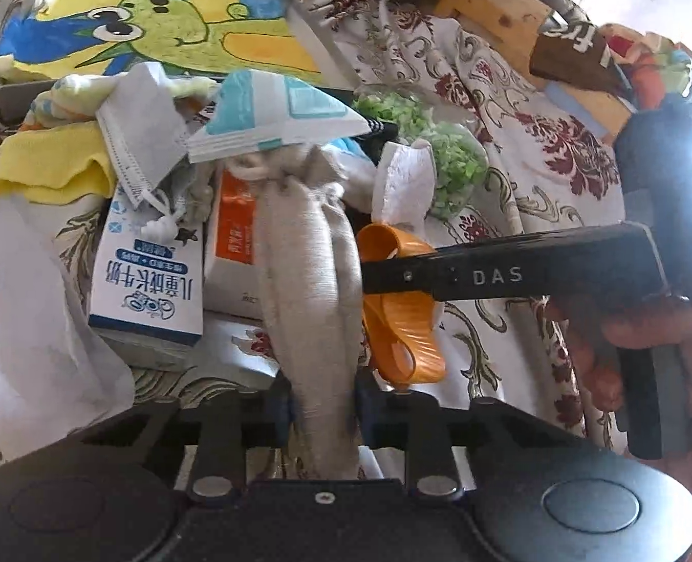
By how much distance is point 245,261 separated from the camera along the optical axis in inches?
6.81

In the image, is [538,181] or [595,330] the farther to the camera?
[538,181]

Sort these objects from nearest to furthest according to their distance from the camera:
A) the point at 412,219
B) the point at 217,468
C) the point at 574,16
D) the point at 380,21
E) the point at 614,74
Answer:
the point at 217,468
the point at 412,219
the point at 614,74
the point at 380,21
the point at 574,16

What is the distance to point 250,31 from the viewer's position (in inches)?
15.63

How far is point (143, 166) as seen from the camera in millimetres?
166

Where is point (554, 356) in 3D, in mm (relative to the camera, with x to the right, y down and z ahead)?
(165, 59, 268)

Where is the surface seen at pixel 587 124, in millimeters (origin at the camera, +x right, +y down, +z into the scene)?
(409, -263, 512)

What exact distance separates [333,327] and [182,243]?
0.326ft

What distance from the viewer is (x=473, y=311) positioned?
0.956 ft

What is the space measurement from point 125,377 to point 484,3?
2.788 ft

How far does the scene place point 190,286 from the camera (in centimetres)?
16.7

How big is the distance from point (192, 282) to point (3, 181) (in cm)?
14.3

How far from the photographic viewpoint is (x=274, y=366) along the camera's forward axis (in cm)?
19.1

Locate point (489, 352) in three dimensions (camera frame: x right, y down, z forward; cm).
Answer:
(10.7, 5.3, 27.0)

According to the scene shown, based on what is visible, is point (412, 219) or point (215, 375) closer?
point (215, 375)

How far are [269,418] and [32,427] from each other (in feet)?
0.32

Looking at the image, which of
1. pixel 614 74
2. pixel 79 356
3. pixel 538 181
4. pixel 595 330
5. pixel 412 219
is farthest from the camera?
pixel 614 74

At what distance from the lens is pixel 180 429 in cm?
8.3

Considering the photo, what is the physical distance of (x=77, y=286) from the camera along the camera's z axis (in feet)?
0.47

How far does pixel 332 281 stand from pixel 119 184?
130mm

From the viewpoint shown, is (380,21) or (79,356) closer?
(79,356)

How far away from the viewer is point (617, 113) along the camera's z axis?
469mm

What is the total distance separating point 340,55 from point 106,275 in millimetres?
384
